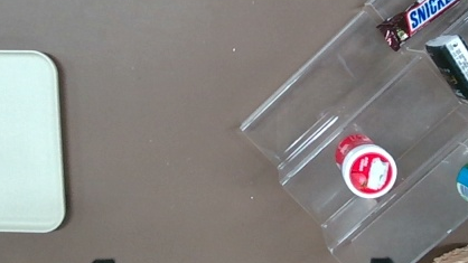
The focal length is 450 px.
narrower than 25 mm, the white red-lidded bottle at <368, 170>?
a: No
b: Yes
a: No
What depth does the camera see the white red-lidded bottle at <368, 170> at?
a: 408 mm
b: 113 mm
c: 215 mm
a: 408 mm
